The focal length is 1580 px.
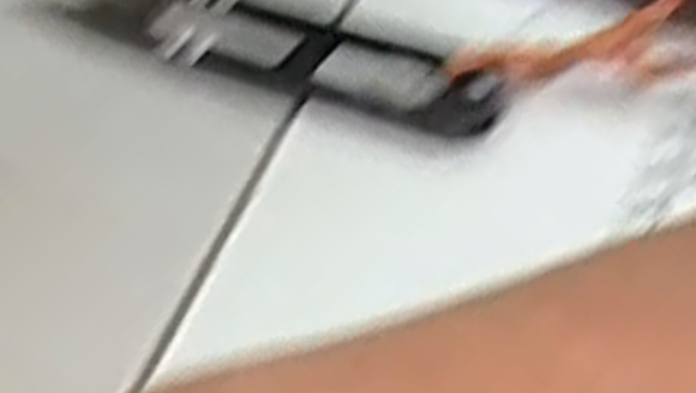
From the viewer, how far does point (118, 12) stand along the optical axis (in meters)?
0.327

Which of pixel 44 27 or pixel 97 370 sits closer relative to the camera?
pixel 97 370

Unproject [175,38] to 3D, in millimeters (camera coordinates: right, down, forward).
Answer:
(-35, -32, 320)

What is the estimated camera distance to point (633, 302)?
241 mm

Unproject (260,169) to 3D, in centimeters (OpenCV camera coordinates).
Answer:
(-1.7, -0.5, 30.4)

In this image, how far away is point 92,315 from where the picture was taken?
29.3 cm

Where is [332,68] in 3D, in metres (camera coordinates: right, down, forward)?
(-0.003, -0.025, 0.316)

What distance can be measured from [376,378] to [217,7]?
0.127 m

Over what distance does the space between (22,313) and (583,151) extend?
4.42 inches

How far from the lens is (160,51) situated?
0.321 m

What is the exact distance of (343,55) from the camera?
1.047ft

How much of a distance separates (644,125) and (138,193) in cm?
10.0

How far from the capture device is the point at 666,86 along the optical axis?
31.6 centimetres

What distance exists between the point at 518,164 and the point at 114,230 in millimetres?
79

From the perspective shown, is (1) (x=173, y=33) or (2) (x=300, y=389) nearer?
(2) (x=300, y=389)

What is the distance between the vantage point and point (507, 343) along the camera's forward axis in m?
0.232

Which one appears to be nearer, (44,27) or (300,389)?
(300,389)

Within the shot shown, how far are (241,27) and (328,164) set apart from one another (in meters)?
0.037

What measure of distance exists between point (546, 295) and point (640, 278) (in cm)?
1.5

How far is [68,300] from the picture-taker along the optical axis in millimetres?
296

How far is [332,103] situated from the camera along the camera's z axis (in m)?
0.311

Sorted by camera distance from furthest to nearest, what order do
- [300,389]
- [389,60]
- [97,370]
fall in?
[389,60] → [97,370] → [300,389]

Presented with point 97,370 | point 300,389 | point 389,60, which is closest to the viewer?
point 300,389
